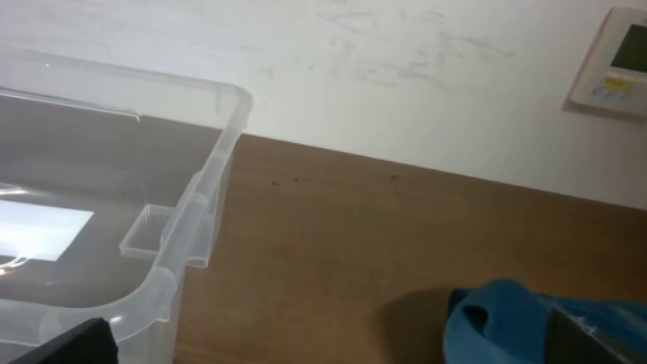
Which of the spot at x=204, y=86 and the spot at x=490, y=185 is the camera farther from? the spot at x=490, y=185
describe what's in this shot A clear bin and some bunched blue cloth sit on a brown wooden-looking surface against a white wall, with part of a wall-mounted control panel at the upper right.
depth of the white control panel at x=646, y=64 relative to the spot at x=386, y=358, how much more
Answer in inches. approx. 10.5 inches
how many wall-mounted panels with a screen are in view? There is one.
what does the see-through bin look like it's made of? It looks like clear plastic.
